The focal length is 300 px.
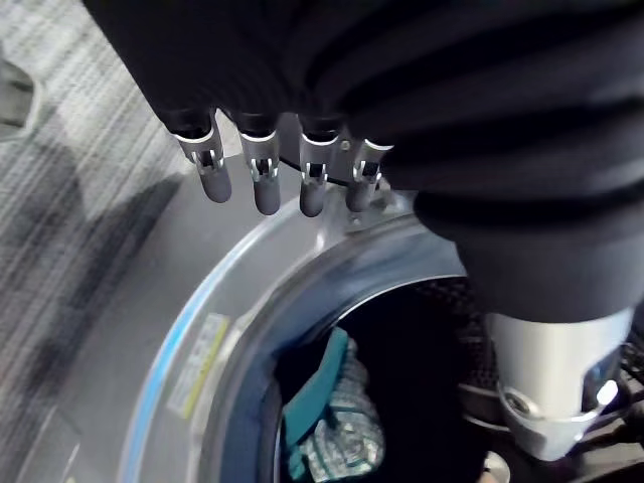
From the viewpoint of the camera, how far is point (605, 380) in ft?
0.364

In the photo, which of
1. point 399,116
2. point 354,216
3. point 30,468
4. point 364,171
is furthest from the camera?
point 30,468

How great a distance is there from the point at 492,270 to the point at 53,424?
0.493 metres

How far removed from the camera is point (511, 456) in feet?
0.615

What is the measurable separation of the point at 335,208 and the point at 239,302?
0.116 meters

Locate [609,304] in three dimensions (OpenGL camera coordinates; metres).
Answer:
(0.075, -0.014, -0.082)

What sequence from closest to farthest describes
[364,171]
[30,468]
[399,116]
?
[399,116], [364,171], [30,468]

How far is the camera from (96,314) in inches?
15.06

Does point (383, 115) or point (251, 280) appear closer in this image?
point (383, 115)

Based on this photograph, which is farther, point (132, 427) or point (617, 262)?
point (132, 427)

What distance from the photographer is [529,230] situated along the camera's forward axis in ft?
0.202

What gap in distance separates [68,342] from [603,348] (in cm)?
48.7

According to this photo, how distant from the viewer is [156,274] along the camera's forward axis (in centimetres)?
36.4

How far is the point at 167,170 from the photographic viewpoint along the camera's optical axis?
43.4cm

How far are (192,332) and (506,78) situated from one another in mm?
286

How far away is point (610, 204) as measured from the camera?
6.2cm

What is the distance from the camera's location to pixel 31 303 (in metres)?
0.337

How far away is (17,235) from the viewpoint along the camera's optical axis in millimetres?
326

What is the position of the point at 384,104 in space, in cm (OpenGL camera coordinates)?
(1.1, 3.0, -6.2)

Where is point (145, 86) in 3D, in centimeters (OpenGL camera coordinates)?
(-4.9, 4.4, -8.2)

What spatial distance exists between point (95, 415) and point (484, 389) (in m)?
0.358

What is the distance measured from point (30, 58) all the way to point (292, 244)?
0.353 m

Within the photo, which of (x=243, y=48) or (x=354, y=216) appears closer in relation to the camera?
(x=243, y=48)
